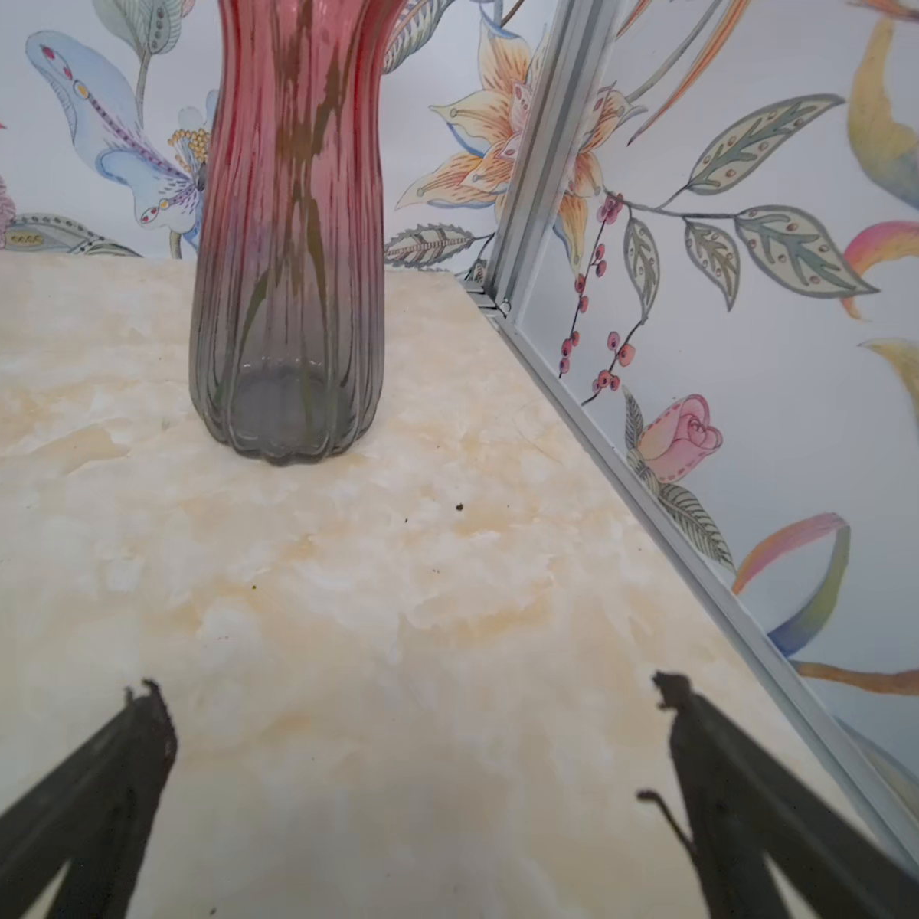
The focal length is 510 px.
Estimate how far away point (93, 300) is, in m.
0.353
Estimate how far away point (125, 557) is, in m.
0.217
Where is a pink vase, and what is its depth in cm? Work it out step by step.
Position in the image: (288, 292)
Endpoints: (202, 223), (382, 233)
Apparent span = √((382 − 202)² + (233 − 223)²) = 180 px
Actual span ≈ 7.9 cm
Depth = focal length × actual span ÷ apparent span = 510 × 7.9 ÷ 180 = 22.4 cm
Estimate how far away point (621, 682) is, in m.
0.219
